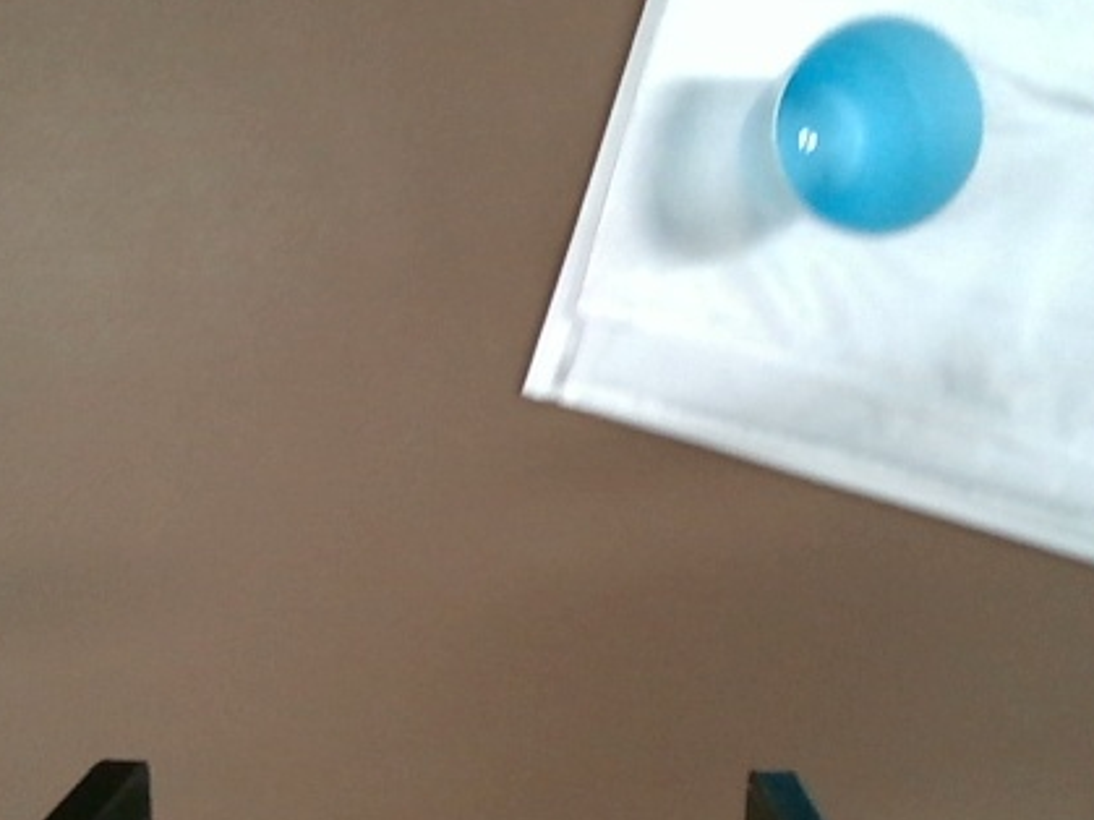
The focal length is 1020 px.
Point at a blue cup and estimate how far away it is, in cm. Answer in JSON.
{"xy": [881, 103], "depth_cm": 39.9}
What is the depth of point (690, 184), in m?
0.436
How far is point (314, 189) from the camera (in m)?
0.430
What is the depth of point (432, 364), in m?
0.448
